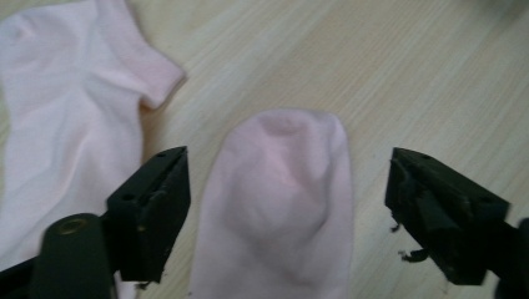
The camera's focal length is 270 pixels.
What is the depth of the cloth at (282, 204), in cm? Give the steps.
Actual size ≈ 7.5 cm
Edge pixels: (202, 204), (351, 204)
Size in the image = 351 − 202 = 149 px
Distance from the camera = focal length × actual size / size in the image = 270 × 7.5 / 149 = 13.6 cm
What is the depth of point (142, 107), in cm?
14.8
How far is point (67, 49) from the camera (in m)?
0.154
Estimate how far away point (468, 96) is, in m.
0.154
